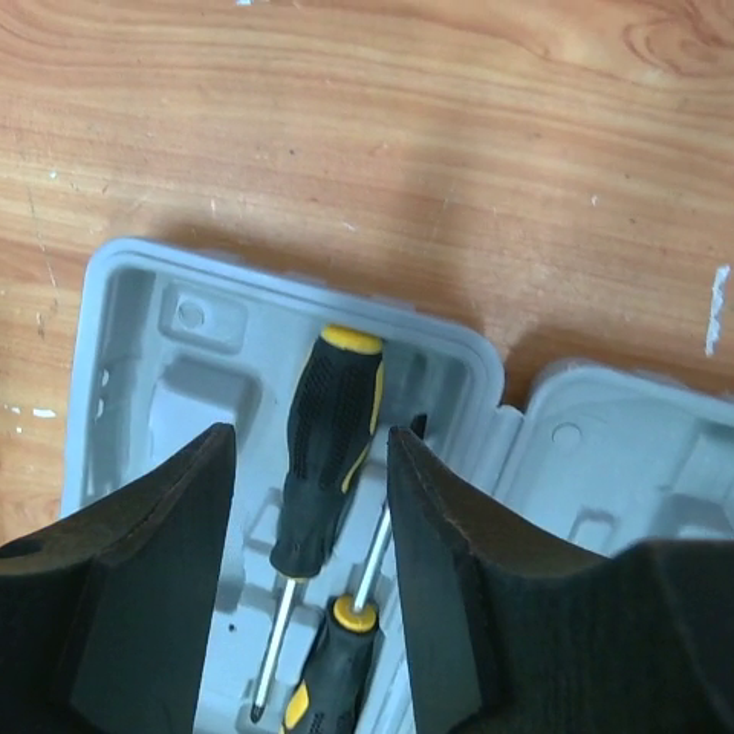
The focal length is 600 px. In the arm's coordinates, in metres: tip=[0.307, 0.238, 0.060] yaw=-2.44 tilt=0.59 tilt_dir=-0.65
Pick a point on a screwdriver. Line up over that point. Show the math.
Screwdriver: at (328, 444)
Where the gripper would land: (320, 416)
Offset right in the picture ≈ 0.002 m
Offset up in the picture ≈ -0.008 m
Picture right, in the arm's axes = (cos(yaw), sin(yaw)) = (cos(-2.44), sin(-2.44)) = (-0.764, -0.645)
Picture up, in the arm's axes = (-sin(yaw), cos(yaw)) = (0.645, -0.764)
Move = offset right × picture right + offset up × picture up = 0.002 × (-0.764, -0.645) + (-0.008) × (0.645, -0.764) = (-0.007, 0.005) m
Goal = tip + move = (0.307, 0.238) + (-0.007, 0.005) = (0.300, 0.243) m
Distance to move = √((-0.007)² + 0.005²) = 0.009 m
Lined up before the move (within 0.02 m)? 0.009 < 0.02, so yes
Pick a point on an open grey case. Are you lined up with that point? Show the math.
Open grey case: at (133, 306)
Where the gripper would land: (320, 416)
Offset right in the picture ≈ -0.058 m
Offset up in the picture ≈ 0.027 m
Picture right, in the arm's axes = (cos(yaw), sin(yaw)) = (cos(-2.44), sin(-2.44)) = (-0.764, -0.645)
Picture up, in the arm's axes = (-sin(yaw), cos(yaw)) = (0.645, -0.764)
Move = offset right × picture right + offset up × picture up = -0.058 × (-0.764, -0.645) + 0.027 × (0.645, -0.764) = (0.062, 0.017) m
Goal = tip + move = (0.307, 0.238) + (0.062, 0.017) = (0.369, 0.255) m
Distance to move = √(0.062² + 0.017²) = 0.064 m
Lined up (within 0.02 m)? 0.064 ≥ 0.02, so no
